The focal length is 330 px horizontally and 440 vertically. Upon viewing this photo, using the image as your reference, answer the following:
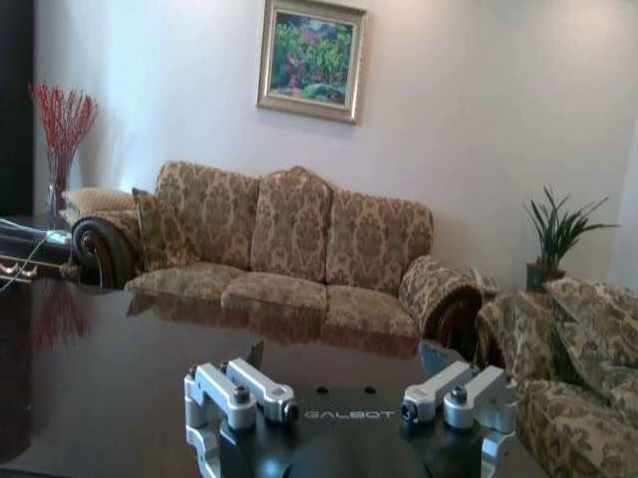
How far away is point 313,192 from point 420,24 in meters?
1.322

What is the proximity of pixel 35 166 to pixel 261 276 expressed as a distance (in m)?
2.147

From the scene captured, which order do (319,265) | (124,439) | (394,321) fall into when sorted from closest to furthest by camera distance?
(124,439) < (394,321) < (319,265)

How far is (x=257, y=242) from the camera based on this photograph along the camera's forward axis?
2.345m

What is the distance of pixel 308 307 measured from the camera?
5.708 ft

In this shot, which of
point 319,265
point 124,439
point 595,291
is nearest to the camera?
point 124,439

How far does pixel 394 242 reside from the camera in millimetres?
2323

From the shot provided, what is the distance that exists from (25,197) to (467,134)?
3578mm

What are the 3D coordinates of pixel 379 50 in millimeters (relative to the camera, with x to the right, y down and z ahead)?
(453, -1149, 2561)

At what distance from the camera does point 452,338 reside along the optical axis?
177.8 centimetres

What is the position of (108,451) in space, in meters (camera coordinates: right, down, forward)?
(-0.403, 0.294, 0.604)

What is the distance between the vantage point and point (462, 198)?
263.4 cm

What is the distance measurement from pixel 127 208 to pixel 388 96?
2.050 m

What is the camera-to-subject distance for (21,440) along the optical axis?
59.3 cm

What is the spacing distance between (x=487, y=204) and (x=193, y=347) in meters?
2.427

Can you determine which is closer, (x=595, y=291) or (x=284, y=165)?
(x=595, y=291)

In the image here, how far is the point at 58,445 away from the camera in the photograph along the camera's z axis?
59.9 cm

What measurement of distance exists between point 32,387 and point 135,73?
242.1cm

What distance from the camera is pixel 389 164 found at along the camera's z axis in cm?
262.9

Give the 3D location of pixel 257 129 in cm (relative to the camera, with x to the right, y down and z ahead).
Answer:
(-52.2, -69.1, 262.7)

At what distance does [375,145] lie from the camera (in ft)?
8.601

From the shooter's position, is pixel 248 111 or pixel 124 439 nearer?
pixel 124 439
